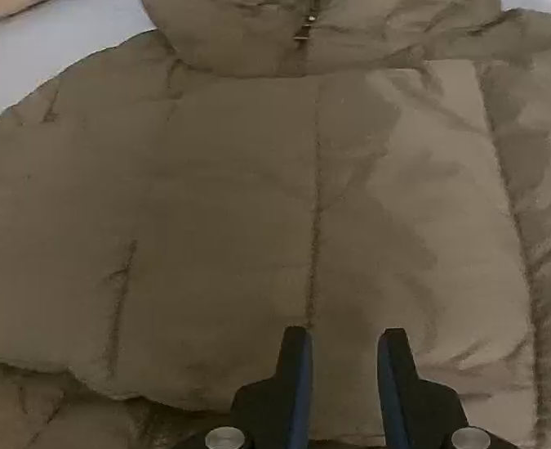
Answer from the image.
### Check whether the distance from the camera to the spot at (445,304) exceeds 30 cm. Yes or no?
No.

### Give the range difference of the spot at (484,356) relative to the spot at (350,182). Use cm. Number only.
-4.4

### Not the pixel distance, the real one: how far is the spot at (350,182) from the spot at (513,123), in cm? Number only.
7.1

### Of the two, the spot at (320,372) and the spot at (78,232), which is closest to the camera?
spot at (320,372)

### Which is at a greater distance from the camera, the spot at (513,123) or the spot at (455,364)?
spot at (513,123)

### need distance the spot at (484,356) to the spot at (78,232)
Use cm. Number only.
17.7

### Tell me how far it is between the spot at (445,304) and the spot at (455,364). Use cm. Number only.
1.9

